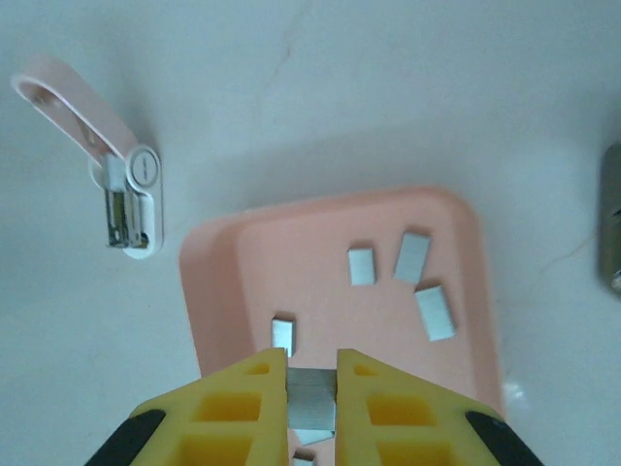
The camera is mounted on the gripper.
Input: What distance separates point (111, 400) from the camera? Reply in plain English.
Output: Somewhere near 10.2 inches.
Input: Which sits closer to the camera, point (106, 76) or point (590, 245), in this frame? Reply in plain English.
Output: Point (590, 245) is closest.
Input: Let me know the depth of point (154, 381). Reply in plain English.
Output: Its depth is about 9.7 inches.
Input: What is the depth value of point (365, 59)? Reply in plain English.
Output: I'd say 7.1 inches.
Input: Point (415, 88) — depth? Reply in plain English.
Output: Approximately 6.9 inches.
